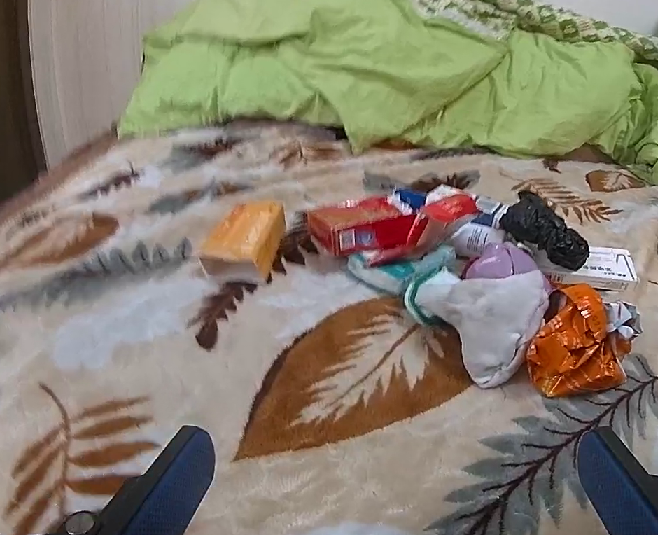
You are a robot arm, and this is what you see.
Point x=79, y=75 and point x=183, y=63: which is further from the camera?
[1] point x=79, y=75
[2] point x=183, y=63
1

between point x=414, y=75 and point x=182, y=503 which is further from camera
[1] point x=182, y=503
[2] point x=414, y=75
2

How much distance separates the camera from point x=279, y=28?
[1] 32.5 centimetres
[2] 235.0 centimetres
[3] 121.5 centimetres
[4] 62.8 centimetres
4

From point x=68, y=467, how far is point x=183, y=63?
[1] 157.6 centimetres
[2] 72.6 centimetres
2

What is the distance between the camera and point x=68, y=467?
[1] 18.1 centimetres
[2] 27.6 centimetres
1

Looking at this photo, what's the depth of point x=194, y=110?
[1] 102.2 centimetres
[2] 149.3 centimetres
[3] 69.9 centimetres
3

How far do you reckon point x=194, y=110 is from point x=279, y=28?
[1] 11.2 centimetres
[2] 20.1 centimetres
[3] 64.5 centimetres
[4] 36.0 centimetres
2

